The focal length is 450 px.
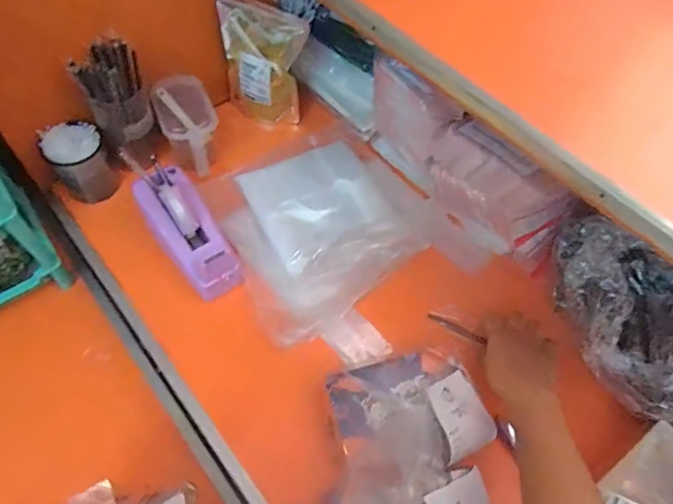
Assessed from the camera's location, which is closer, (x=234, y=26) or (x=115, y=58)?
(x=115, y=58)

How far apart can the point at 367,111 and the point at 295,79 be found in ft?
0.488

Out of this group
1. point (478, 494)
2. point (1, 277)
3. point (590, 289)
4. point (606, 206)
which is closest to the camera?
point (606, 206)

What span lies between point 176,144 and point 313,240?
0.948 ft

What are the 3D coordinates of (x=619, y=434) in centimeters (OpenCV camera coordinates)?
(35.9, 23.2, 59.1)

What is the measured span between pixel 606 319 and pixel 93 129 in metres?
0.766

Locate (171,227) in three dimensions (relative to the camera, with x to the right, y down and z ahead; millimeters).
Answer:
(-233, -35, 627)

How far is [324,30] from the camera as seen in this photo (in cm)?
81.8

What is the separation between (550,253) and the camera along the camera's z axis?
69.8 cm

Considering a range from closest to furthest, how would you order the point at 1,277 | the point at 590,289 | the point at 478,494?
the point at 478,494 < the point at 590,289 < the point at 1,277

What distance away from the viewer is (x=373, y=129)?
0.831 m

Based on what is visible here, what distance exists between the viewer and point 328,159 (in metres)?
0.783

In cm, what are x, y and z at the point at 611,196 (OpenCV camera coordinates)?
(25.2, -5.1, 42.5)

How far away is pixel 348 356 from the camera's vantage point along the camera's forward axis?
0.623 metres

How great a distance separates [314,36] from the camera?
0.817 m

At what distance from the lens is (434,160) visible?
0.752 m

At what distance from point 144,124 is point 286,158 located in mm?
238

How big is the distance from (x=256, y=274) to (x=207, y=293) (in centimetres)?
7.9

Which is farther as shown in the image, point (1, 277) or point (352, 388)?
point (1, 277)

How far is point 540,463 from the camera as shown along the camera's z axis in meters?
0.457

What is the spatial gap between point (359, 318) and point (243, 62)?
46.3 cm

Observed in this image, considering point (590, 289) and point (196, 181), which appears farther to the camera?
point (196, 181)

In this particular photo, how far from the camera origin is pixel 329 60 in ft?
2.776
